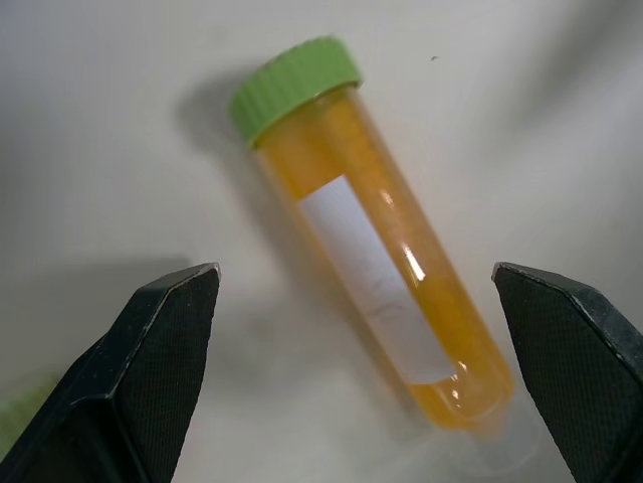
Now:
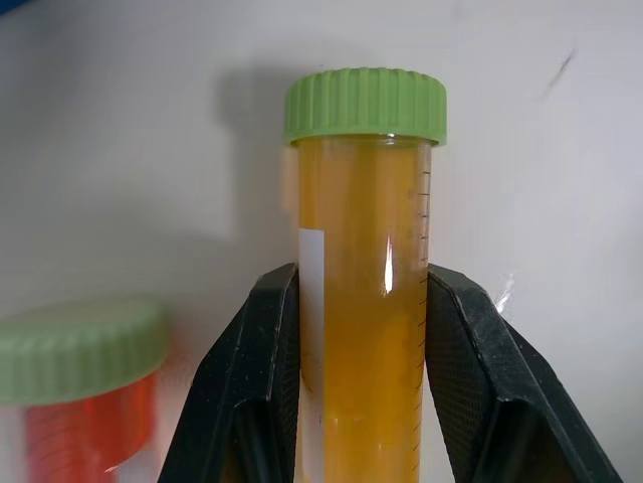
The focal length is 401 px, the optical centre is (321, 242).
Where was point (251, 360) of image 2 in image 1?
on the gripper
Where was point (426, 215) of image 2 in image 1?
moved
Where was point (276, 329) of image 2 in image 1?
on the gripper
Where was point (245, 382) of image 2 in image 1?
on the gripper
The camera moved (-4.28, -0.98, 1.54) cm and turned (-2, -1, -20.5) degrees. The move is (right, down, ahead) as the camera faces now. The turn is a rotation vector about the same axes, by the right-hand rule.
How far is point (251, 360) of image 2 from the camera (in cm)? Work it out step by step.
In image 1: it moves with the camera, so can't triangulate
Depth ≈ 6.8 cm
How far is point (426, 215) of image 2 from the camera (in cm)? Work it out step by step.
In image 1: it moved, so can't triangulate
Depth ≈ 8.8 cm
